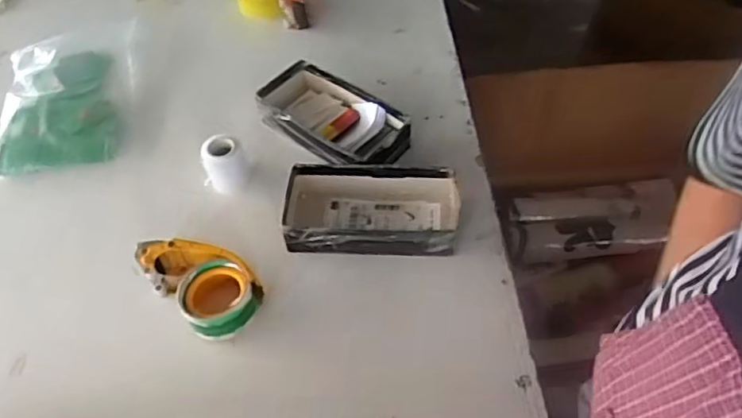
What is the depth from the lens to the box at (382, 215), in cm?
76.9
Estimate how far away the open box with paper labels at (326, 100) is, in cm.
86.5
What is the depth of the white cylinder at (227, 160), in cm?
81.8
